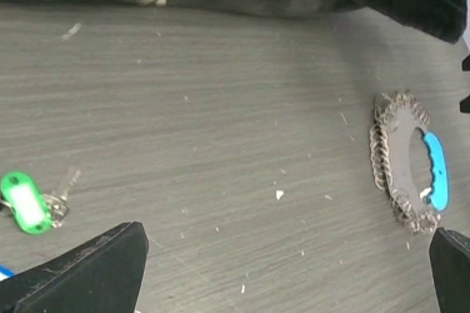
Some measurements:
> Compute the real length of the green-tagged key at (20, 192).
1: 15 mm
2: 49 mm
3: 27 mm
4: 87 mm
2
> Estimate depth: the green-tagged key at (20, 192).
1: 189 mm
2: 354 mm
3: 54 mm
4: 101 mm
2
